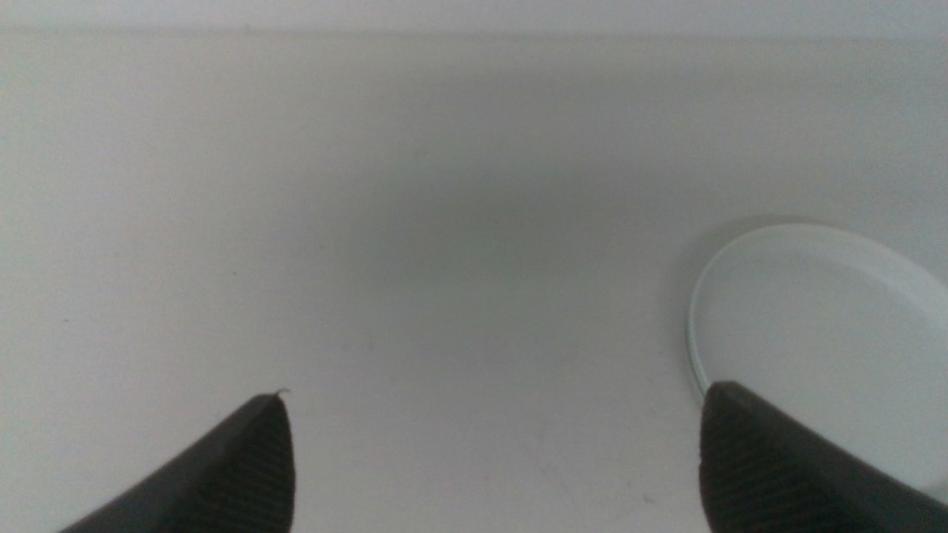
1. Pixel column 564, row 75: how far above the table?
0.0 cm.
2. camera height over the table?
35.6 cm.
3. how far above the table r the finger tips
24.1 cm.
